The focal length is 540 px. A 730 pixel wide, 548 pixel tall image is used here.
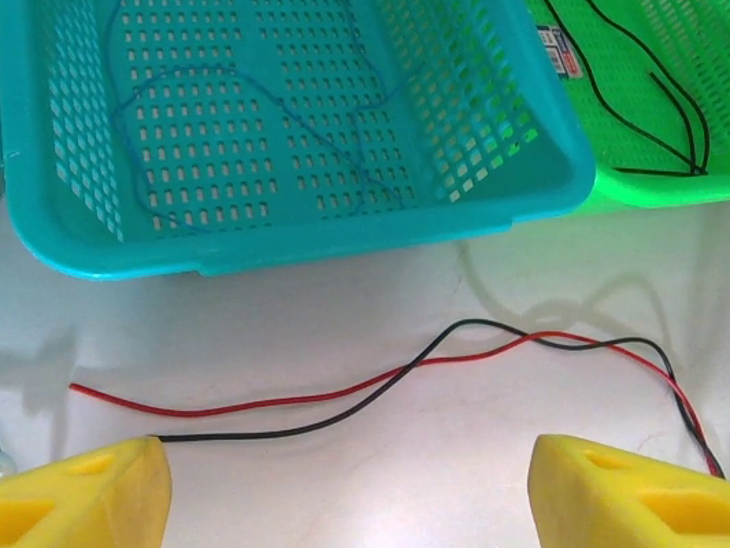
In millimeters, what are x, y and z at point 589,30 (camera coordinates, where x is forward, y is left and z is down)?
(478, -198, -215)

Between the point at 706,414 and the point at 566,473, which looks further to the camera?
the point at 706,414

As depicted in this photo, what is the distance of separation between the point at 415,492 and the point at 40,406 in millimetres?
198

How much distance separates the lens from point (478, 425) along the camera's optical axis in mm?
321

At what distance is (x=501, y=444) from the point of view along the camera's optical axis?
321 millimetres

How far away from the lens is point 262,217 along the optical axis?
0.322 m

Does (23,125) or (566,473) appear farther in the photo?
(23,125)

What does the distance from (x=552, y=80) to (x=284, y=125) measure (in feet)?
0.545

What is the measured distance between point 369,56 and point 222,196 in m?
0.160

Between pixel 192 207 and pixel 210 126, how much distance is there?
58mm

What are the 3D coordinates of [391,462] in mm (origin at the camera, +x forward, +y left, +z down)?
(298, -14, 103)

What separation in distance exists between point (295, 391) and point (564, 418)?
0.170 meters

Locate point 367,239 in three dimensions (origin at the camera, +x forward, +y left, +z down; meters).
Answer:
(0.221, -0.001, -0.014)

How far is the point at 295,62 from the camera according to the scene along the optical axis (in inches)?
14.62

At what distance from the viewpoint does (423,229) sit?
0.231 meters

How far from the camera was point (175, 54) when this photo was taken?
13.67 inches

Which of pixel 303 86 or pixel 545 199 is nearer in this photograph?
pixel 545 199

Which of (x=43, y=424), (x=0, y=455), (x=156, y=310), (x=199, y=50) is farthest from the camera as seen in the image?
(x=199, y=50)

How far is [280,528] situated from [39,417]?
5.12 inches

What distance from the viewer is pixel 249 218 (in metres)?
0.319

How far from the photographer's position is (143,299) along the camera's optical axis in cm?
28.8

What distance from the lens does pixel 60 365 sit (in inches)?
10.40

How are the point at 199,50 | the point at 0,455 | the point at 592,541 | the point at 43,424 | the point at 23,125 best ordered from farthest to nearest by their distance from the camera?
1. the point at 199,50
2. the point at 43,424
3. the point at 0,455
4. the point at 23,125
5. the point at 592,541
